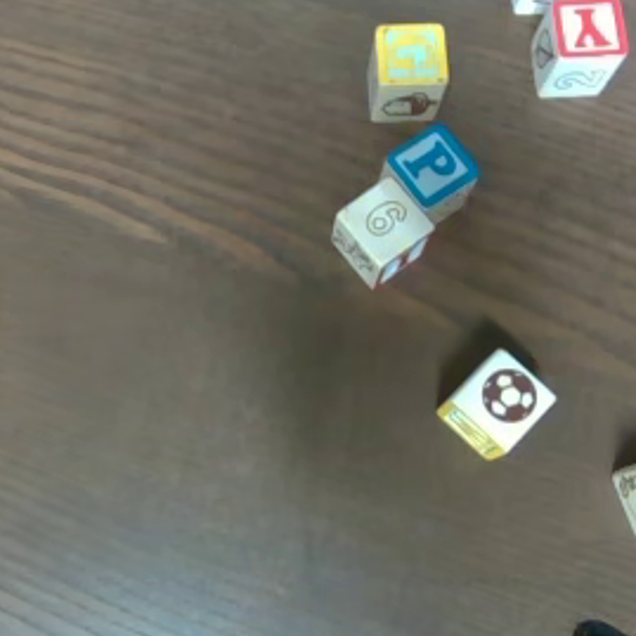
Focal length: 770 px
the blue-lettered cube at pixel (433, 169) width, estimated: 3.4 cm
estimated 3D distance, the yellow-topped cube at pixel (407, 67) to the blue-lettered cube at pixel (433, 169): 5.0 cm
the yellow-topped cube at pixel (407, 67) width (real): 3.4 cm
depth to the yellow-topped cube at pixel (407, 67): 33.4 cm
